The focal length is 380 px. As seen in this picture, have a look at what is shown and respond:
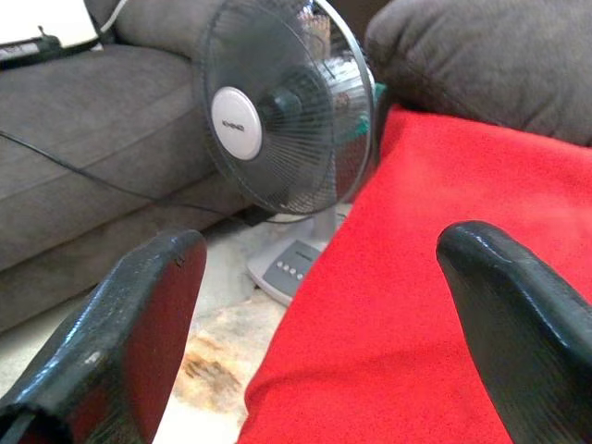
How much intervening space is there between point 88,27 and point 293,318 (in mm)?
779

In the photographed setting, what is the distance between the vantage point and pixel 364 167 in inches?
19.49

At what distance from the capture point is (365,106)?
0.45m

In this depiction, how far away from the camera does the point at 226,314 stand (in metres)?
0.76

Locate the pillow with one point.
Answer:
(416, 305)

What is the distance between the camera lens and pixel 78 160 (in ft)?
1.92

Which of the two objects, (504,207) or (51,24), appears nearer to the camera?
(504,207)

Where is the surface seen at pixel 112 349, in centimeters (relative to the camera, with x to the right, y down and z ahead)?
(-2.8, 1.9, 5.7)

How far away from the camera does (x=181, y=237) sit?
91 mm

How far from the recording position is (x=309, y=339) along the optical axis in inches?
13.75

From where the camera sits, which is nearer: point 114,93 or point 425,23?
point 425,23

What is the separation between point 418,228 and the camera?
308mm

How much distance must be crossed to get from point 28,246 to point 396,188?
0.58 meters

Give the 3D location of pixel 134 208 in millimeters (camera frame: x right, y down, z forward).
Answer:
(-292, -21, 682)

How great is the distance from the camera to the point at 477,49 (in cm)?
29.1

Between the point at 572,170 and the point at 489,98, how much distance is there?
8.0 cm

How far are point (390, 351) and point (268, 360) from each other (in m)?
0.14

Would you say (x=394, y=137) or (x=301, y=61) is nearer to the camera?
(x=394, y=137)
